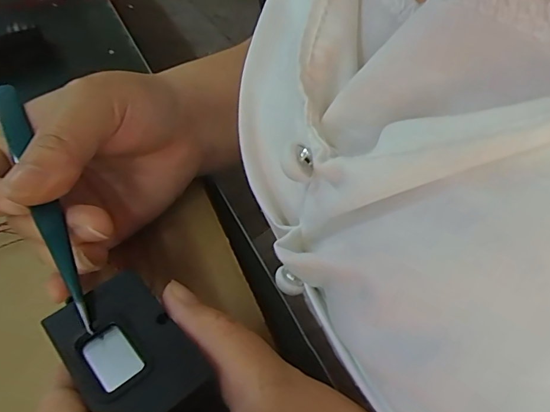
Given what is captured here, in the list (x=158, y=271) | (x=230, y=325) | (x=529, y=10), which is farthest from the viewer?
(x=158, y=271)

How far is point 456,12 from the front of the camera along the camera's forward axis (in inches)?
3.42

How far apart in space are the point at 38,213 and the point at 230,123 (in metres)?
0.12

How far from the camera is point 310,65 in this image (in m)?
0.12

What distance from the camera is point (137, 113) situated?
0.19 metres

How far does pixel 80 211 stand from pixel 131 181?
0.199 ft

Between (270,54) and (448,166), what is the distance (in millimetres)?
90

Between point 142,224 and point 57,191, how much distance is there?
0.07 m

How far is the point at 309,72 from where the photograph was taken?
0.12m

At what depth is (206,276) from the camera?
8.31 inches

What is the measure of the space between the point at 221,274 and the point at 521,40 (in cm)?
16.4

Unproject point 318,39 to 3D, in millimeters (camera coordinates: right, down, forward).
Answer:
(13, -48, 125)

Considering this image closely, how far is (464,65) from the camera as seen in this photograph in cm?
8.7

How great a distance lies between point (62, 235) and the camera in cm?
14.9

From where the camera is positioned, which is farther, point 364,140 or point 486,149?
point 364,140

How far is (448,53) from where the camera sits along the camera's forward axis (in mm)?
89

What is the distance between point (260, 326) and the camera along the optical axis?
0.19 metres

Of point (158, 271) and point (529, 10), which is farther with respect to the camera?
point (158, 271)

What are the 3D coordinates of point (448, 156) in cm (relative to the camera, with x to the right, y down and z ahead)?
(3.3, -0.9, 8.0)

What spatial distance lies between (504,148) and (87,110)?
152 millimetres

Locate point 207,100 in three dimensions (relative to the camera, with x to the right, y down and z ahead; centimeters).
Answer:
(-3.5, -5.6, 23.3)

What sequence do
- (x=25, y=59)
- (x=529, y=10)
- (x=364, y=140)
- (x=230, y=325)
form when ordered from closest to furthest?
1. (x=529, y=10)
2. (x=364, y=140)
3. (x=230, y=325)
4. (x=25, y=59)

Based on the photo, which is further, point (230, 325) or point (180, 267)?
point (180, 267)
